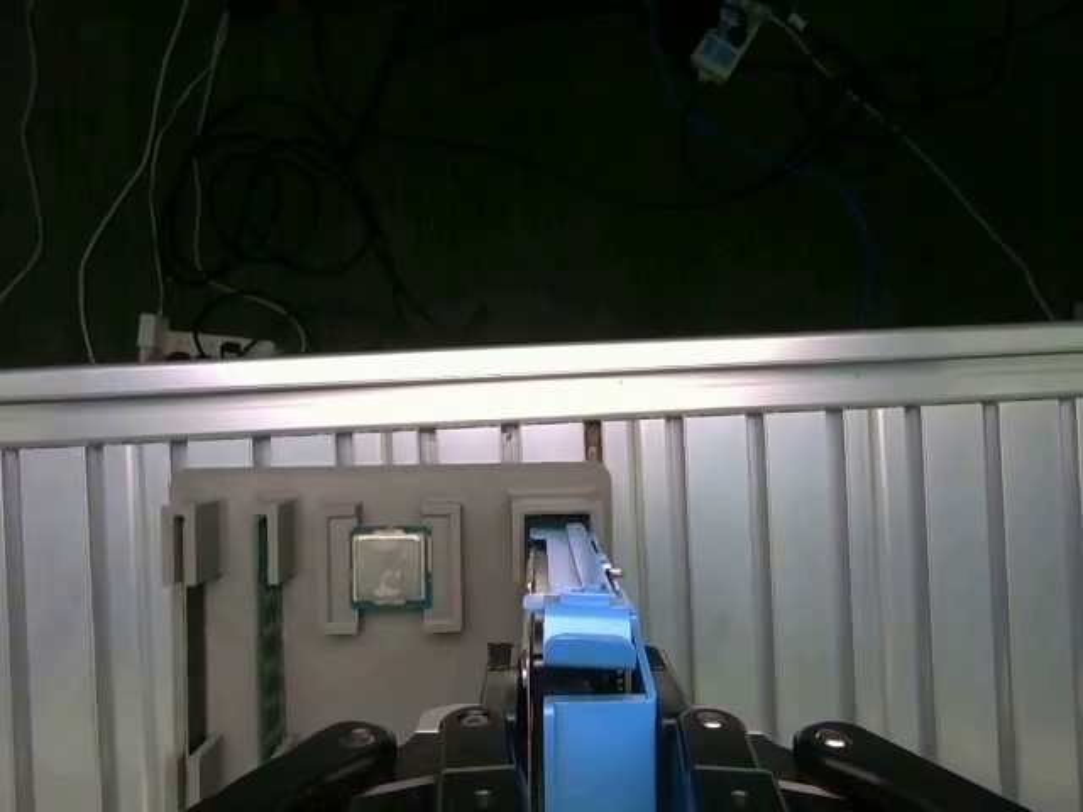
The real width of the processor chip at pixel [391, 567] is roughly 1.4 in.
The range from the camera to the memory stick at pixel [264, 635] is 11.5 in.
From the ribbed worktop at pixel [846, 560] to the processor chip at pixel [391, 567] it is 8.7 in.
